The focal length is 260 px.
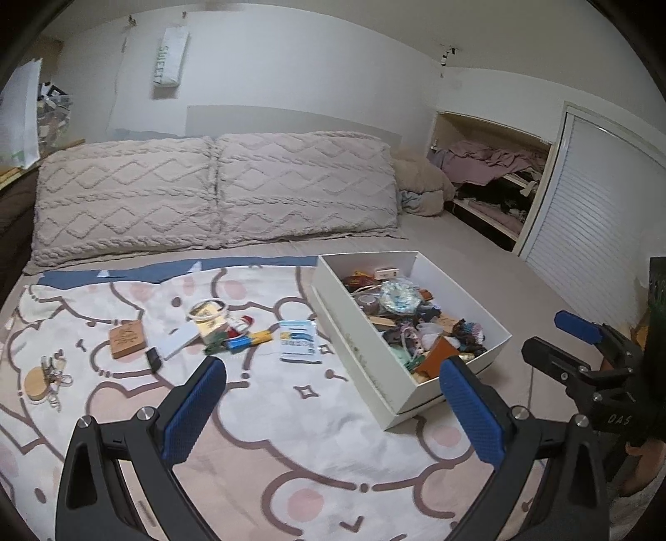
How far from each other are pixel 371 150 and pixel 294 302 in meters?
0.701

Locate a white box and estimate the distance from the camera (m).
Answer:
(362,346), 0.366 m

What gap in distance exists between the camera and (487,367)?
0.404m

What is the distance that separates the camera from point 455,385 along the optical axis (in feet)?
0.299

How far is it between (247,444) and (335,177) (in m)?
0.815

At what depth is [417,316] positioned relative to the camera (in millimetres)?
461

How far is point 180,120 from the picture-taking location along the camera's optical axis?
0.829 meters

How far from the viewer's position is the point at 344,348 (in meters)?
0.414

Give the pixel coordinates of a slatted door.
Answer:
[600, 250]

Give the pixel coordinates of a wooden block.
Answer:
[127,339]

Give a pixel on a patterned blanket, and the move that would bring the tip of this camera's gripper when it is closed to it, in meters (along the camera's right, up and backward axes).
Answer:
(258, 420), offset (-0.097, -0.148, -0.171)

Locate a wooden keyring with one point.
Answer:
[40,381]

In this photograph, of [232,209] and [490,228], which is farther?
[490,228]

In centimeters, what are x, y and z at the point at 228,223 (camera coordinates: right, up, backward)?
(-30.8, 18.7, -71.5)

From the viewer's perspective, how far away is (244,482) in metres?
0.226

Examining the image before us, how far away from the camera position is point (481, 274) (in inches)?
31.81

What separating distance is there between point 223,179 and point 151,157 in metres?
0.258

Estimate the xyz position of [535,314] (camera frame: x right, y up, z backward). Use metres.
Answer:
(0.688, -0.099, -0.654)

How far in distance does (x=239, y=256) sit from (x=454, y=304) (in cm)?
54.8

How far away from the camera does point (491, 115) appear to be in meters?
0.920

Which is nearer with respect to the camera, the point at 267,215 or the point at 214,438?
the point at 214,438

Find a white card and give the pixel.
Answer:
[179,341]

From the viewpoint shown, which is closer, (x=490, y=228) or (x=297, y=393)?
(x=297, y=393)
